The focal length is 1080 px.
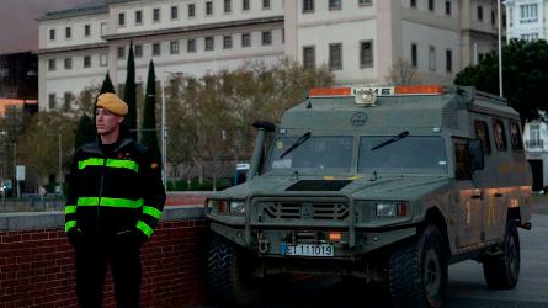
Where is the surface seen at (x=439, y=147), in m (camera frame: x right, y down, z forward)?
(1.90, -0.08, 12.63)

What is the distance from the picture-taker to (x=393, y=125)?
13.0m

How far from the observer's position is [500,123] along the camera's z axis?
49.6ft

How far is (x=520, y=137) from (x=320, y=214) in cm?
612

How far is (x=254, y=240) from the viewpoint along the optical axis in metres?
11.4

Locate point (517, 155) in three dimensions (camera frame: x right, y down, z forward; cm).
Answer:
(349, 3, 1580)

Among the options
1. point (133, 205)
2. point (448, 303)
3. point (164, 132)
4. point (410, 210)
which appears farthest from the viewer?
point (164, 132)

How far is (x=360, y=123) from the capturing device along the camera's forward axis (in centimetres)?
1305

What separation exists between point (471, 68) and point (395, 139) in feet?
228

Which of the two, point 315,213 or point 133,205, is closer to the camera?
point 133,205

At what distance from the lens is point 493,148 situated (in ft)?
47.5

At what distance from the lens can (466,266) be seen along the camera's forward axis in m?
19.4

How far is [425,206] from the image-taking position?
36.8ft

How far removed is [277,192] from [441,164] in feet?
7.21

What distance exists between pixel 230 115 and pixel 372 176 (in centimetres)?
6530

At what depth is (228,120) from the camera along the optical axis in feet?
251

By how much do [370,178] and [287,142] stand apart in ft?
4.82

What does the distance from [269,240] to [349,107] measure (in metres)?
2.73

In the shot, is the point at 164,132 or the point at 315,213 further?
the point at 164,132

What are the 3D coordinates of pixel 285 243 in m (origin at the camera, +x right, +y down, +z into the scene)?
(0.11, 0.92, 11.21)

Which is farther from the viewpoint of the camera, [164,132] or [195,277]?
[164,132]

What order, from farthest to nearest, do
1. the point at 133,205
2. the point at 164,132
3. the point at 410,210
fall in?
the point at 164,132 > the point at 410,210 > the point at 133,205

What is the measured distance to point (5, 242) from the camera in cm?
913
